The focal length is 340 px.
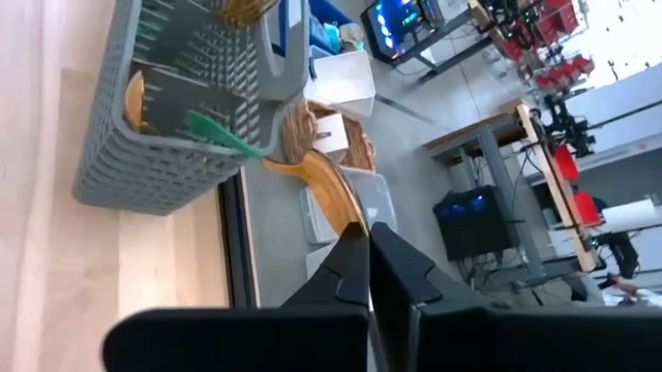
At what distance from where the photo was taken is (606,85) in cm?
289.6

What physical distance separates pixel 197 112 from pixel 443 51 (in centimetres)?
361.2

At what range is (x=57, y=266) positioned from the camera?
252mm

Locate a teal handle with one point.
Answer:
(223, 134)

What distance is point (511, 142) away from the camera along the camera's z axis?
282.9 cm

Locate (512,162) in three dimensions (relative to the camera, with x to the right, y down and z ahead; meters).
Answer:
(1.529, -0.194, 2.804)

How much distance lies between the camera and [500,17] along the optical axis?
2762 mm

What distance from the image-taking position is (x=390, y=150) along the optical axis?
2519 millimetres

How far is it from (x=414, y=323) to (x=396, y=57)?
10.197ft

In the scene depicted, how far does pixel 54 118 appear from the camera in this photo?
284 millimetres

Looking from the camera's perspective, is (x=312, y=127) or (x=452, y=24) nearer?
(x=312, y=127)

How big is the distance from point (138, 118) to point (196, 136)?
37mm

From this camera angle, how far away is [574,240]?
91.20 inches

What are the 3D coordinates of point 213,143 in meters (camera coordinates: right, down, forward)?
(-0.079, -0.029, 0.226)

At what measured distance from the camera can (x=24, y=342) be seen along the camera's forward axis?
22.6 cm

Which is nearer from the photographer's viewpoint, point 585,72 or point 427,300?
point 427,300

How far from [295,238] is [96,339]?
4.005 feet

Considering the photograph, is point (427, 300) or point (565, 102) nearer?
point (427, 300)
